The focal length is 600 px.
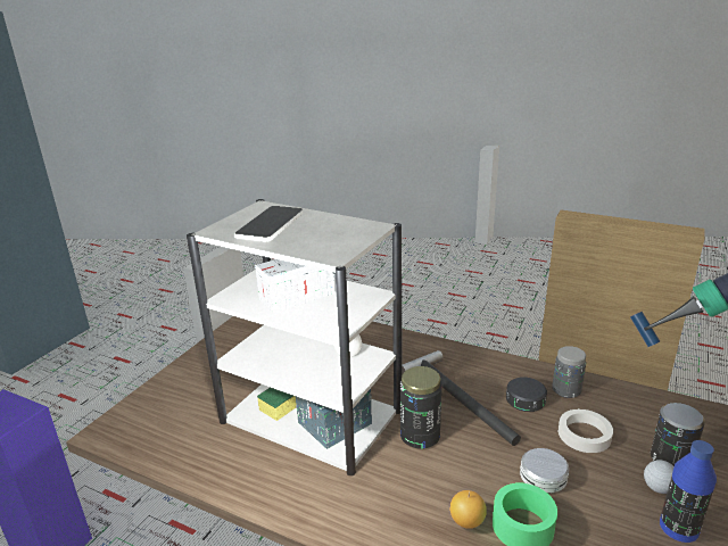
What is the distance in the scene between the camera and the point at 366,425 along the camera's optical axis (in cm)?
123.7

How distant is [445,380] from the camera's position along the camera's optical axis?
1.347m

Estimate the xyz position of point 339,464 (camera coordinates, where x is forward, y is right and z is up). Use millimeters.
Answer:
(1147, -47, -368)

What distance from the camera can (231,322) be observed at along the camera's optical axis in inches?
64.94

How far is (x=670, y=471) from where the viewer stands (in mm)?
1048

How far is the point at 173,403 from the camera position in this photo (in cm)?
134.2

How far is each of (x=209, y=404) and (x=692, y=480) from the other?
94.8 cm

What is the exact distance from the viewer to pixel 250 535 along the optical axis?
1.973 metres

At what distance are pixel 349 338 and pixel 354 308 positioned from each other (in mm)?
101

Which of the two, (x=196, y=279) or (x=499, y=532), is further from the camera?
(x=196, y=279)

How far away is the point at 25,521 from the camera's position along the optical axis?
69.69 inches

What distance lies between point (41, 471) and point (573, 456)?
1.493 meters

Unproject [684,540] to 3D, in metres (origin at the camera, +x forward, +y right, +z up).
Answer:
(0.980, 0.526, -0.440)

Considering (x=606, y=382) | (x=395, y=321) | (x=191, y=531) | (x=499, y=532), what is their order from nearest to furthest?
(x=499, y=532) → (x=395, y=321) → (x=606, y=382) → (x=191, y=531)

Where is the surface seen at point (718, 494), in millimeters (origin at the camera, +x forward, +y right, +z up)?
(1067, 634, -396)

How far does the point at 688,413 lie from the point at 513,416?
0.331 meters

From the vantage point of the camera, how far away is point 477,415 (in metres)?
1.261

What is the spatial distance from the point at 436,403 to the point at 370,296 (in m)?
0.241

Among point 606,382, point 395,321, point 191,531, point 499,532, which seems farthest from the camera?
point 191,531

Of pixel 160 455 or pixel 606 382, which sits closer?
pixel 160 455

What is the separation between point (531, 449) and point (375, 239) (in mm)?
501

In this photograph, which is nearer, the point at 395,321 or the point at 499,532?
the point at 499,532

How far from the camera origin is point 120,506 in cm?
209.7
